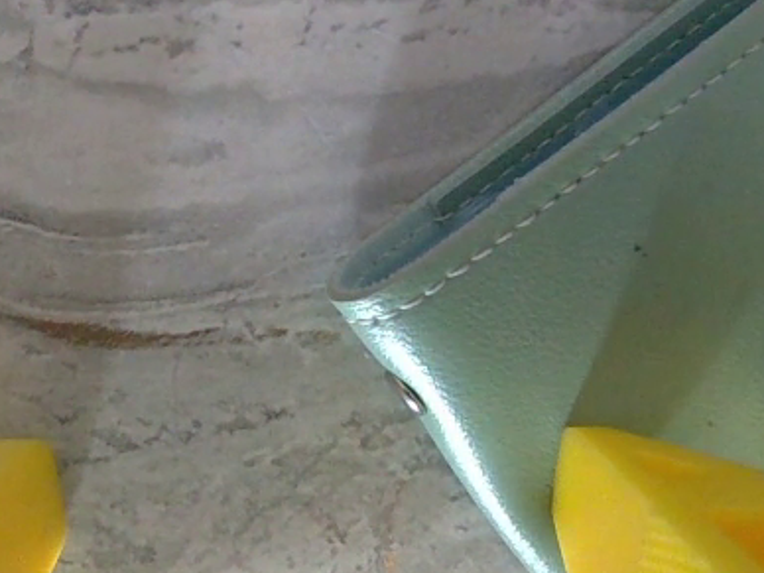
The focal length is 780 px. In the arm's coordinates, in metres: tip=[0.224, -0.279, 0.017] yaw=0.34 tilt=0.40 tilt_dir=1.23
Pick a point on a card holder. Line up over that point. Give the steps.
Card holder: at (656, 264)
Spot straight below the gripper: (286, 447)
Gap right in the picture: about 0.040 m
Gap up in the picture: about 0.025 m
Picture right, in the arm's axes = (cos(yaw), sin(yaw)) = (cos(0.34), sin(0.34)) = (0.943, 0.333)
Picture up, in the arm's axes = (-sin(yaw), cos(yaw)) = (-0.333, 0.943)
Move = gap right * picture right + gap up * picture up = 0.040 * (0.943, 0.333) + 0.025 * (-0.333, 0.943) = (0.029, 0.037) m
Target = tip + move = (0.224, -0.279) + (0.029, 0.037) = (0.253, -0.242) m
Distance to move = sqrt(0.029^2 + 0.037^2) = 0.047 m
Lined up to begin with (within 0.02 m)? 0.047 >= 0.02, so no
